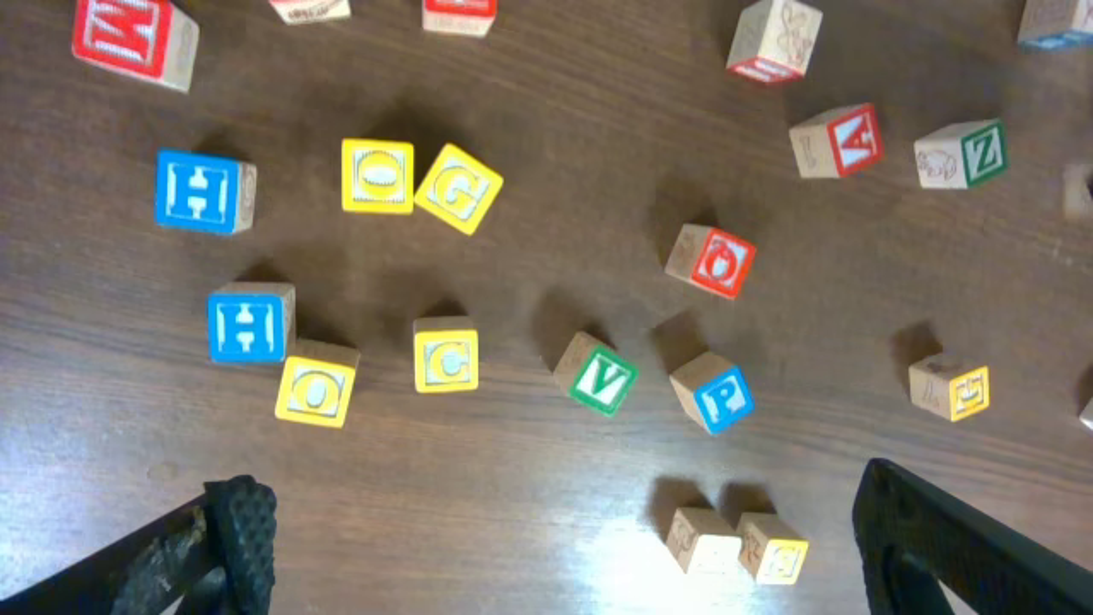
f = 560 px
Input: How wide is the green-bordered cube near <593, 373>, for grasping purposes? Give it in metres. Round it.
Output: 0.04 metres
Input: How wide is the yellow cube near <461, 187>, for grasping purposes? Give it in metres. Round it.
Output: 0.03 metres
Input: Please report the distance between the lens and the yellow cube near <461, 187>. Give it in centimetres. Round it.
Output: 25 centimetres
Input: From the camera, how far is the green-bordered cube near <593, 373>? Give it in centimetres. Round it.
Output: 29 centimetres
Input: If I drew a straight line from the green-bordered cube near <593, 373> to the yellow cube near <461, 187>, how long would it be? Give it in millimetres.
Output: 114 millimetres
